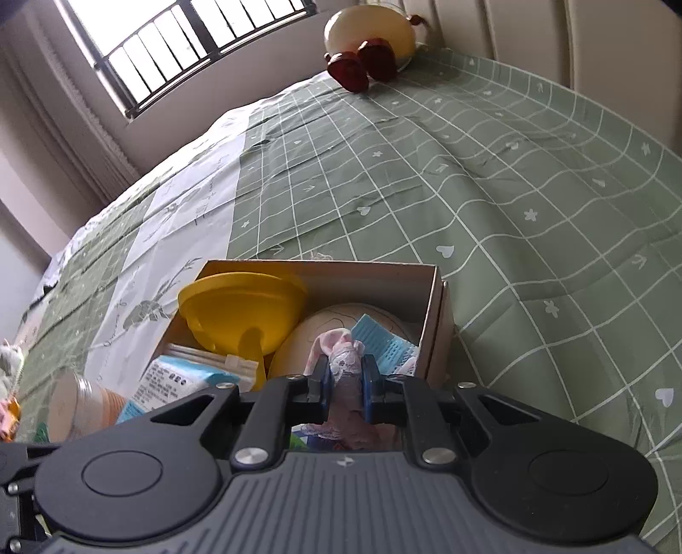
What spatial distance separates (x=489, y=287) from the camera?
20.1cm

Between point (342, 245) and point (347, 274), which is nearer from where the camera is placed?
point (347, 274)

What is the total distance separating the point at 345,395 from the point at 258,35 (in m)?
2.10

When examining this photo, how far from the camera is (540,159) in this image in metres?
0.27

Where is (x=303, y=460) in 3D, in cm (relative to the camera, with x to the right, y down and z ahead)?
(-0.8, 3.2, 5.3)

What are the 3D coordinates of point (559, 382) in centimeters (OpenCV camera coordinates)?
(12.1, 5.3, 14.5)

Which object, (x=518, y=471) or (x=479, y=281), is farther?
(x=479, y=281)

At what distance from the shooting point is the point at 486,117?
1.178ft

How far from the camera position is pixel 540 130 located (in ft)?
0.99

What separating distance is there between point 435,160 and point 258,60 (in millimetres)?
1823

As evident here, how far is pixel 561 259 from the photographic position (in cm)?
20.4

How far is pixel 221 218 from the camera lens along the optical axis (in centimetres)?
45.2

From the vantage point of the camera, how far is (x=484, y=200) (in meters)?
0.26

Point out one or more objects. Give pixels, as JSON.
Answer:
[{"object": "blown-out barred window", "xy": [188, 47]}]

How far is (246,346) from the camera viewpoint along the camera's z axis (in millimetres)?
197

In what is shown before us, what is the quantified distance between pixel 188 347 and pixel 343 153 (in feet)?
1.12

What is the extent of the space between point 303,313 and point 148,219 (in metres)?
0.62

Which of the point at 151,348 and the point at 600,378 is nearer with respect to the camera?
the point at 600,378
